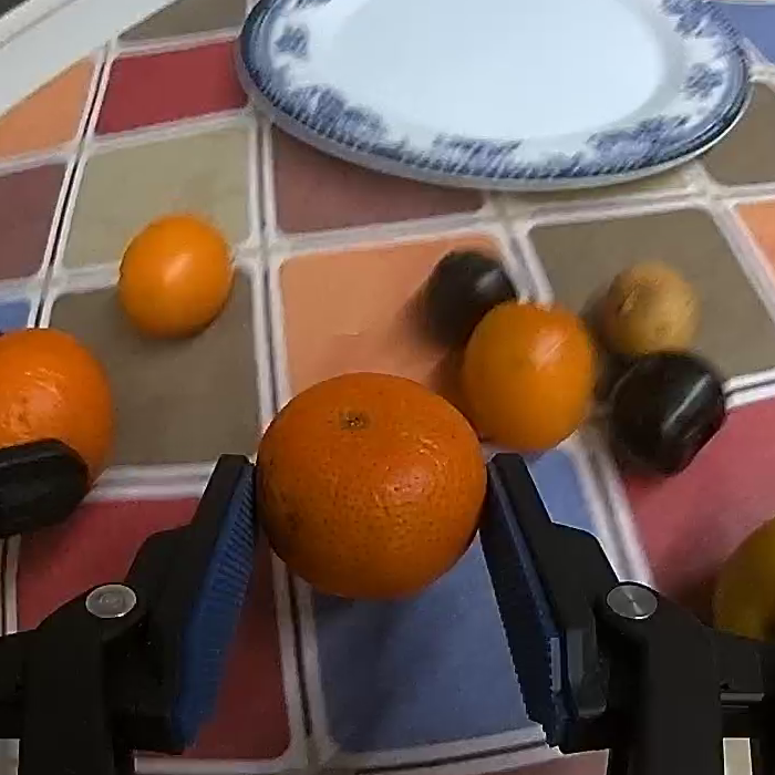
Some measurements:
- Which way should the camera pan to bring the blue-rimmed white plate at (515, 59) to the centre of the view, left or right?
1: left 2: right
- 2
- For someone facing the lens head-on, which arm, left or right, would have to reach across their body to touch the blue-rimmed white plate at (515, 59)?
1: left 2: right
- 2
